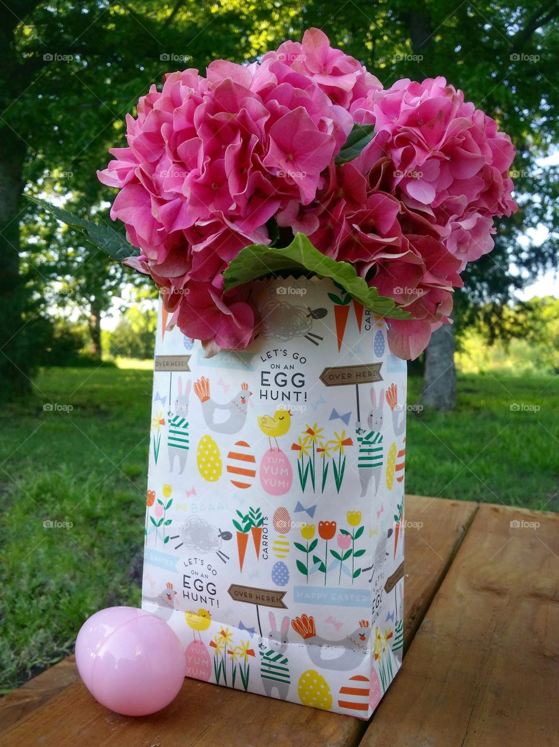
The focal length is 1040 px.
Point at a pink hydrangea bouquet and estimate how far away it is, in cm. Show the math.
Position in the image: (307, 189)
Edge pixels: (101, 181), (510, 192)
Apparent span = sqrt((510 - 101)^2 + (192 - 181)^2) = 409 px
Actual span ≈ 21.1 cm
Distance = focal length * actual span / apparent span = 1040 * 21.1 / 409 = 53.7 cm
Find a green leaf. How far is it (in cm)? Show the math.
Position in the image: (306, 264)
Edge pixels: (238, 254), (409, 312)
Apparent span = sqrt((409 - 238)^2 + (312 - 254)^2) = 181 px
Actual span ≈ 9.0 cm
Distance = focal length * actual span / apparent span = 1040 * 9.0 / 181 = 51.7 cm
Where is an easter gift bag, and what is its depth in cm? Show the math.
Position in the image: (283, 501)
Edge pixels: (277, 280), (286, 698)
Apparent span = sqrt((286 - 277)^2 + (698 - 280)^2) = 418 px
Actual span ≈ 23.2 cm
Distance = focal length * actual span / apparent span = 1040 * 23.2 / 418 = 57.7 cm
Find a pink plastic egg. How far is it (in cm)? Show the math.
Position in the image: (130, 660)
Edge pixels: (86, 620), (173, 699)
Apparent span = sqrt((173 - 86)^2 + (699 - 620)^2) = 118 px
Actual span ≈ 6.2 cm
Distance = focal length * actual span / apparent span = 1040 * 6.2 / 118 = 54.6 cm
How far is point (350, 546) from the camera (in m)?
0.567
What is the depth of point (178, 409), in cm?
60.8
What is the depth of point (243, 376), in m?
0.578
